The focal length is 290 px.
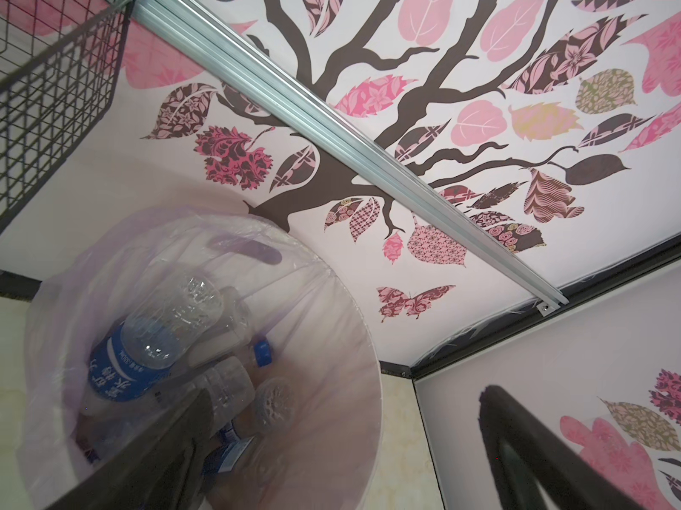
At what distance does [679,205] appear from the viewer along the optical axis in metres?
0.473

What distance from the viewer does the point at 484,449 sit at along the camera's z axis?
2.272 ft

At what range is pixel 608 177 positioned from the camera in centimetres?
41.1

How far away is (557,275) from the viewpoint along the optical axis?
611mm

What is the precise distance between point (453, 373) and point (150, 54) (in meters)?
0.877

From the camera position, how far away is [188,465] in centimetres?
8.7

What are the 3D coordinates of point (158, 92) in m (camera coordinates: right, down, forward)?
(-0.176, -0.148, 0.271)

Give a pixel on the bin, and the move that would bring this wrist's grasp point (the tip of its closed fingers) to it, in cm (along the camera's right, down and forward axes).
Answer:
(341, 445), offset (0.2, 12.7, 19.1)

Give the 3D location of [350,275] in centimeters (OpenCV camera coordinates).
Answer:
(2.1, 3.5, 54.0)

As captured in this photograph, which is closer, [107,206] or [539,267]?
[107,206]

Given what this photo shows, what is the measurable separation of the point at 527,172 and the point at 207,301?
0.452 meters

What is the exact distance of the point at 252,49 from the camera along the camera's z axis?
232 mm

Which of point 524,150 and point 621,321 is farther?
point 621,321

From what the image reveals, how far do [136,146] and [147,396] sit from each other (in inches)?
9.88

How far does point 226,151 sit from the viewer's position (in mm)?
326

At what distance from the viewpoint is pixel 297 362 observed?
0.396 meters

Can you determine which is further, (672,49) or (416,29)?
(672,49)

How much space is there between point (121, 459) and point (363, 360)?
0.278m
